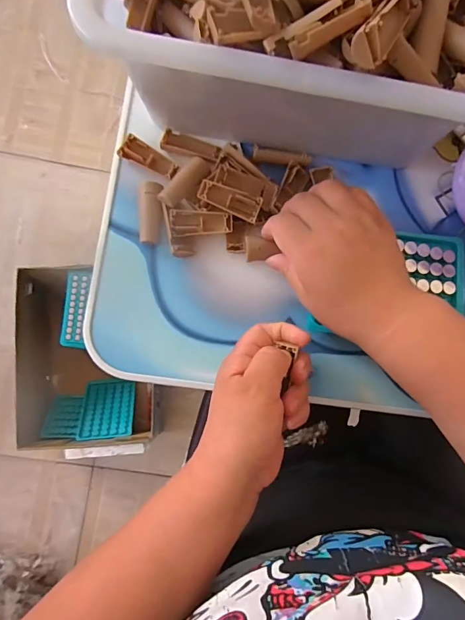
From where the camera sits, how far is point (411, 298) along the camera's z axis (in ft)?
0.901

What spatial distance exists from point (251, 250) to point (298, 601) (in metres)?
0.244

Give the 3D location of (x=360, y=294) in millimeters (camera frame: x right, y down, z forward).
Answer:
(88, -10, 276)

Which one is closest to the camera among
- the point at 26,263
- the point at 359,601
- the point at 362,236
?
the point at 359,601

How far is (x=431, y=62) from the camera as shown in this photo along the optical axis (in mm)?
269

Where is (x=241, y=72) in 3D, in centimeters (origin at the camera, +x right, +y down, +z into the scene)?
(0.7, -14.4, 26.6)

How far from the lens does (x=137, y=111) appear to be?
381 mm

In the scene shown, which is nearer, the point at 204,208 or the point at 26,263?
the point at 204,208

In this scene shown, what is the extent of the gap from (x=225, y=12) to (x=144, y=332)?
0.740ft

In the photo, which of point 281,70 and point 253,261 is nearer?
point 281,70

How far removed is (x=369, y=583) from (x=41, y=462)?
808mm

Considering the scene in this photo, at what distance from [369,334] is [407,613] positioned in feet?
0.533

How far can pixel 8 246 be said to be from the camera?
0.907 metres

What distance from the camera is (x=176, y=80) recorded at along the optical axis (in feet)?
1.072

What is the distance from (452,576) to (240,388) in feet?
0.510

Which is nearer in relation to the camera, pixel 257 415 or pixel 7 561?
pixel 257 415

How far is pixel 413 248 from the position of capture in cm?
34.6

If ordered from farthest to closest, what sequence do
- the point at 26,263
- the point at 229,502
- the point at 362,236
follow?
the point at 26,263
the point at 362,236
the point at 229,502

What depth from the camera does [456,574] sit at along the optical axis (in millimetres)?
199

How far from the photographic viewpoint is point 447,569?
0.204 meters

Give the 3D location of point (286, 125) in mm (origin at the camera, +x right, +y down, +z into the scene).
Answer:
(44, -143, 332)

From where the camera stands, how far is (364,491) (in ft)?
1.298

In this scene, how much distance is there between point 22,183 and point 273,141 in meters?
0.753
